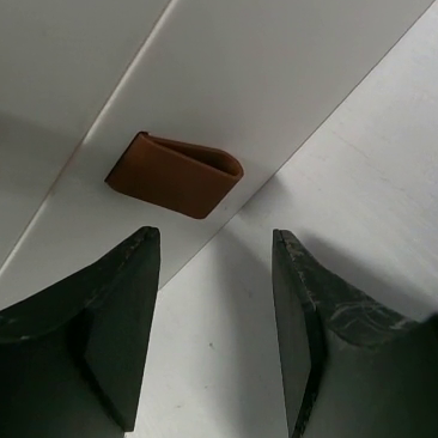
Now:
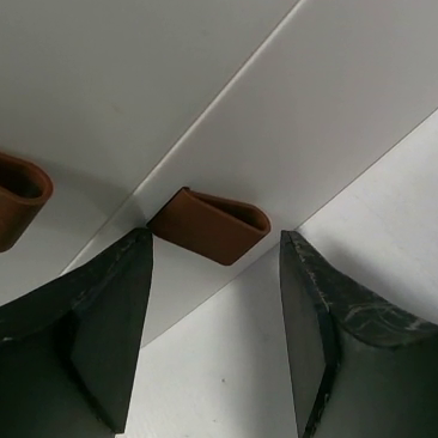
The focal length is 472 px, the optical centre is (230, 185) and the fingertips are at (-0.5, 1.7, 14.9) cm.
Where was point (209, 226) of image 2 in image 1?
[176, 174]
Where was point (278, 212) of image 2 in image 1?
[250, 157]
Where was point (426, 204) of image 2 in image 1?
[408, 129]
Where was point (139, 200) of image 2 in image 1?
[91, 150]
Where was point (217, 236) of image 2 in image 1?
[186, 186]
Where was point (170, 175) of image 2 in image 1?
[122, 117]
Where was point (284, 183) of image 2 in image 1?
[252, 122]
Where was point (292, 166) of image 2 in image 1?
[260, 102]
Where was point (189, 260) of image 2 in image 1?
[163, 216]
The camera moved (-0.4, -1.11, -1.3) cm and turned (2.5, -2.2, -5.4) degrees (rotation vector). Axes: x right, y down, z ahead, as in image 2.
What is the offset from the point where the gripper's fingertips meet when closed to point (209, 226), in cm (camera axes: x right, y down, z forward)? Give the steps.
Same point in image 1: (176, 174)
Lens distortion: small
Corrected for the turn = (176, 174) rotated by (-2.5, 2.2, 5.4) degrees = (195, 190)
Shift in y = 190 − 226 = -36 px
Pixels from centre = 190 − 185 = 5 px
Depth = (focal length × move down − pixels from centre × move ahead) / shift = (472 × (-1.11) − 5 × (-1.3)) / (-36) = (-523.92 − (-6.5)) / (-36) = -517.42 / (-36) = 14.4 cm
Right of the camera = (x − centre x) × depth / focal length = (209 − 230) × 14.4 / 472 = -0.6 cm
Down from the camera = (y − centre y) × depth / focal length = (226 − 185) × 14.4 / 472 = 1.3 cm
From the fingertips = (right, down, depth) − fingertips = (-0.6, 1.3, 14.4) − (-0.5, 1.7, 14.9) = (-0.1, -0.4, -0.5) cm
Between the fingers? yes
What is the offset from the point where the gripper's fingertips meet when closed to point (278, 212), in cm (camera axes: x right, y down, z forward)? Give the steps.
Same point in image 1: (250, 157)
Lens distortion: small
Corrected for the turn = (250, 157) rotated by (-2.5, 2.2, 5.4) degrees = (270, 180)
Shift in y = 180 − 212 = -32 px
Pixels from centre = 180 − 185 = -5 px
Depth = (focal length × move down − pixels from centre × move ahead) / shift = (472 × (-1.11) − (-5) × (-1.3)) / (-32) = (-523.92 − 6.5) / (-32) = -530.42 / (-32) = 16.6 cm
Right of the camera = (x − centre x) × depth / focal length = (278 − 230) × 16.6 / 472 = 1.7 cm
Down from the camera = (y − centre y) × depth / focal length = (212 − 185) × 16.6 / 472 = 0.9 cm
From the fingertips = (right, down, depth) − fingertips = (1.7, 0.9, 16.6) − (-0.5, 1.7, 14.9) = (2.2, -0.8, 1.7) cm
Between the fingers? no
